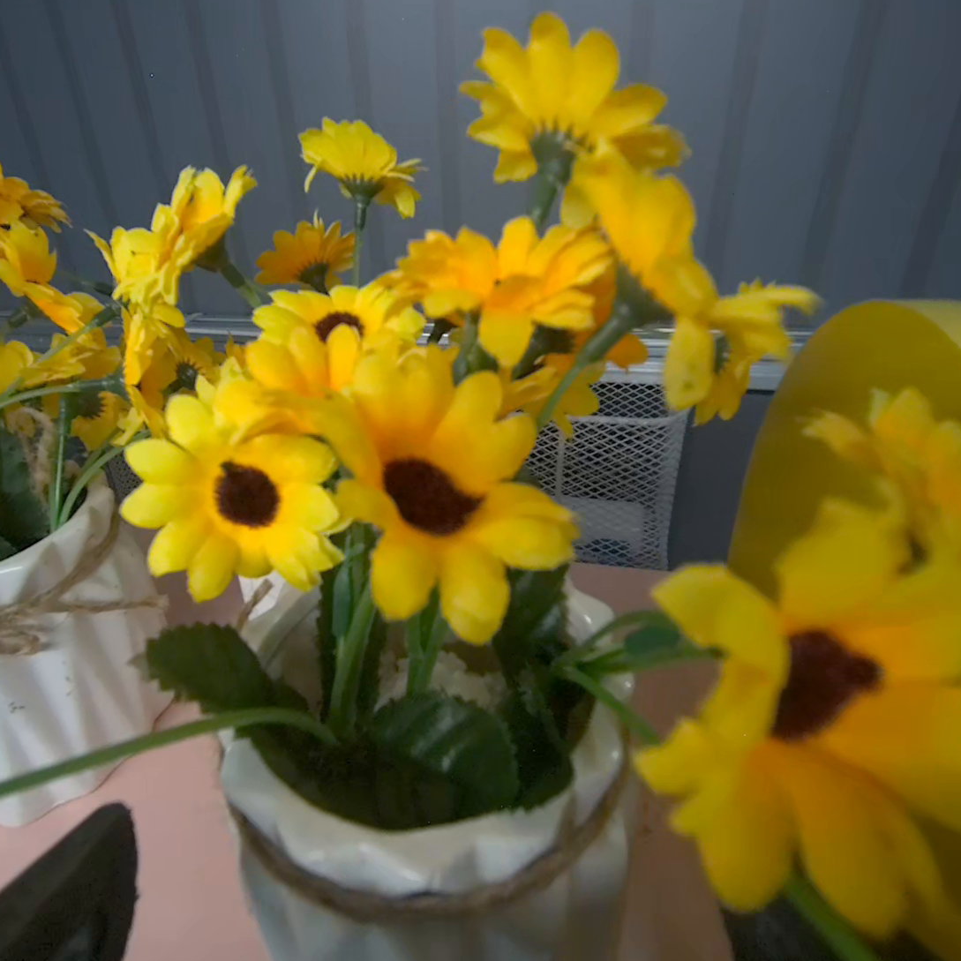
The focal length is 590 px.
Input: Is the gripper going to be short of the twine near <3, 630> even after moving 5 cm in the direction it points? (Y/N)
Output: Y
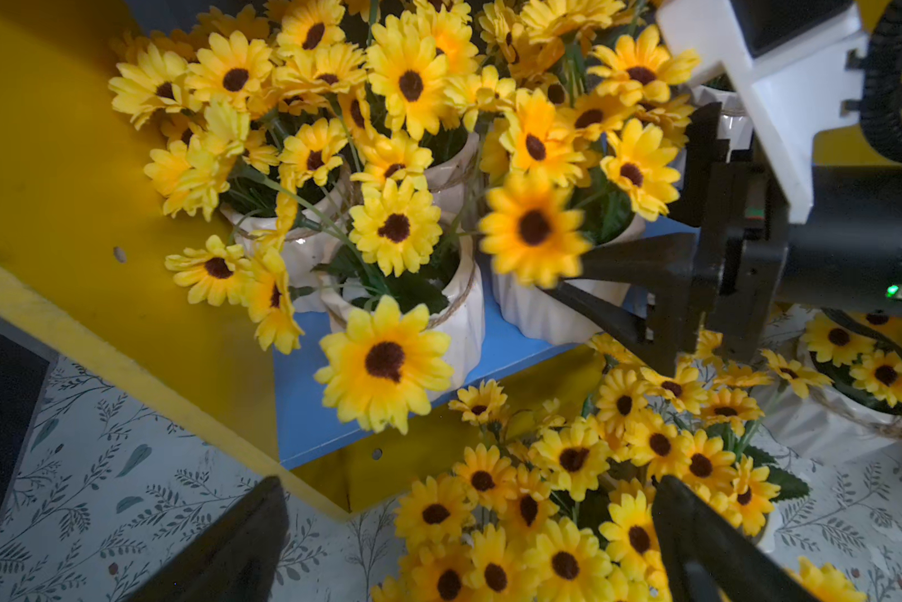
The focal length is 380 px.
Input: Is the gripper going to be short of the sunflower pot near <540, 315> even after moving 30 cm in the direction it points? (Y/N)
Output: N
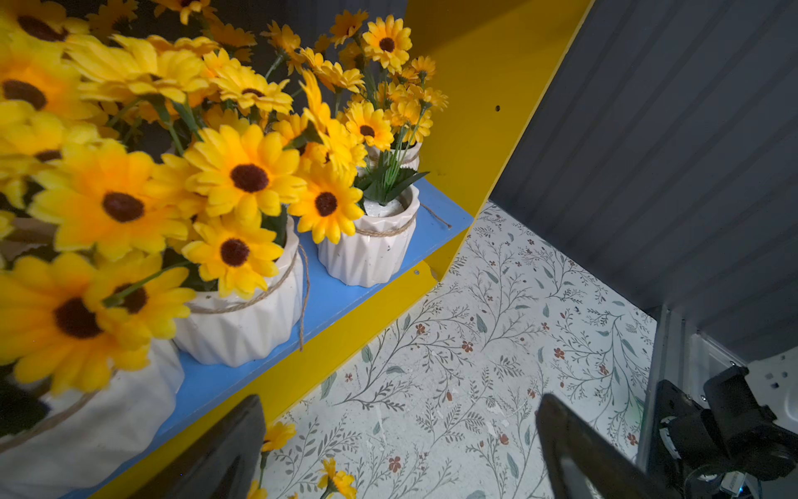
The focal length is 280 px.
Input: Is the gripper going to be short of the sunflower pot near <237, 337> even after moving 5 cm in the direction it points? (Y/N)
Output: Y
